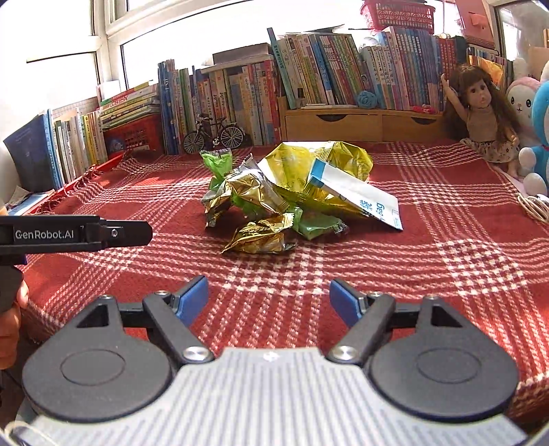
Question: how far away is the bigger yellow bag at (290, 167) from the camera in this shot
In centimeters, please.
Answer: 30.1 cm.

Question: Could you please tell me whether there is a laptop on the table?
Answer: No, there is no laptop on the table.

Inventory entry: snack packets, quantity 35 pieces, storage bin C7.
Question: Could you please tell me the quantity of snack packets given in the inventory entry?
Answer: 35 pieces

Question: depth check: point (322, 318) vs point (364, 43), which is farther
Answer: Point (364, 43).

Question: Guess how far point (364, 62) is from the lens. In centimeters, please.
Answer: 55.3 cm.

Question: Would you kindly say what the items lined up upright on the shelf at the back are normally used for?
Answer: They are books, which are normally used for reading.

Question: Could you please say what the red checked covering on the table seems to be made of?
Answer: It seems to be made of woven fabric.

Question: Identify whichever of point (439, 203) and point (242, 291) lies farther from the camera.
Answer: Point (439, 203).

